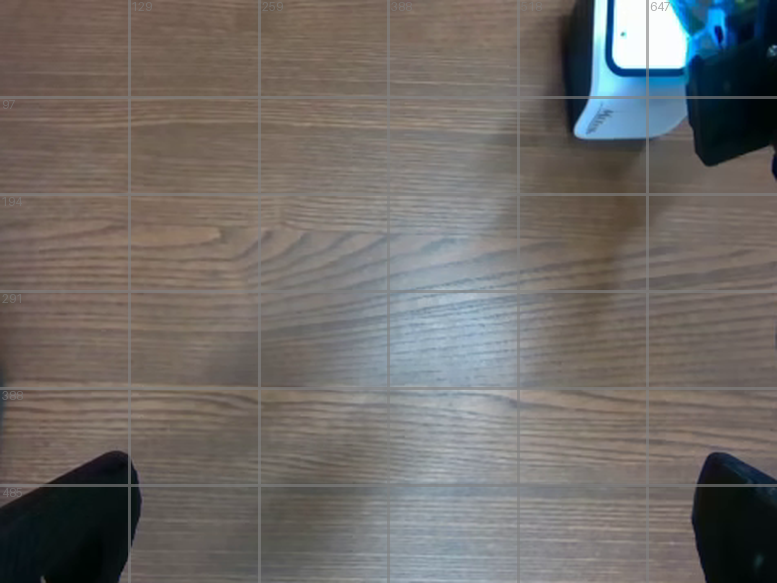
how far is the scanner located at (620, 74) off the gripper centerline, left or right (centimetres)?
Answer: 16 cm right
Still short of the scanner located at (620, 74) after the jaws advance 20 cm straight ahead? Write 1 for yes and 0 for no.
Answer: 1
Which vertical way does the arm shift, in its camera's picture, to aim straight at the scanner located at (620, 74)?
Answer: Up
